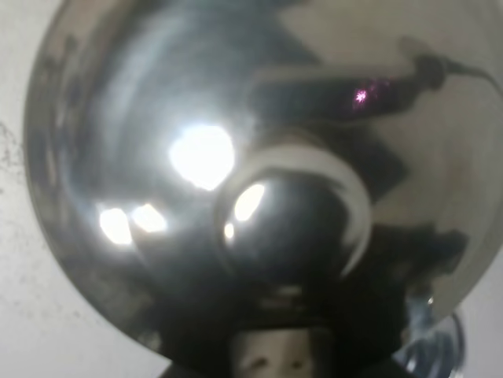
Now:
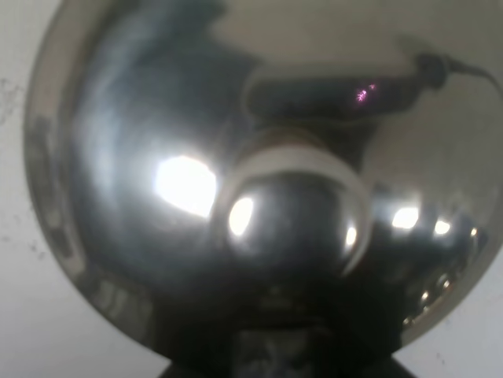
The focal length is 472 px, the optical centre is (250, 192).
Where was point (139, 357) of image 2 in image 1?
out of view
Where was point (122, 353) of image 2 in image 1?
out of view
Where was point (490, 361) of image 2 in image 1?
out of view
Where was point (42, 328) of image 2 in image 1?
out of view
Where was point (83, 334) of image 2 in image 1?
out of view
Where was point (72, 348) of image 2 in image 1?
out of view
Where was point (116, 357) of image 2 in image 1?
out of view
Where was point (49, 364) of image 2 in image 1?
out of view
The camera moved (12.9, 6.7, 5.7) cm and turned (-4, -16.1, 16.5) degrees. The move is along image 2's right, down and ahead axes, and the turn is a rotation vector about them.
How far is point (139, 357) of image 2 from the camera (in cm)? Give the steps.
Match in image 1: out of view, so can't triangulate
Depth ≈ 20.1 cm
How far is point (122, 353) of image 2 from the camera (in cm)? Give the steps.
Match in image 1: out of view, so can't triangulate
Depth ≈ 20.1 cm
